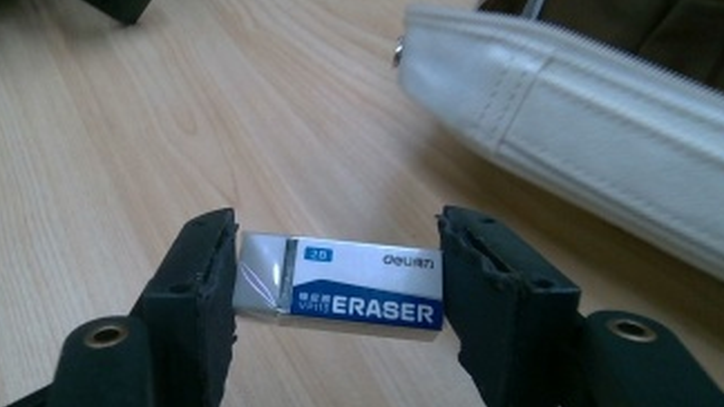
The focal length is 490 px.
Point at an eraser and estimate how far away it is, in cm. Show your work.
Pixel: (320, 282)
Edge pixels: (238, 275), (440, 296)
Apparent size = √((440 - 238)² + (296 - 275)²) = 203 px
Real size ≈ 3.6 cm
Depth = focal length · real size / apparent size = 490 · 3.6 / 203 = 8.7 cm
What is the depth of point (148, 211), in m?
0.206
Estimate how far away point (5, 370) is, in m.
0.169
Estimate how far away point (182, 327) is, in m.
0.069
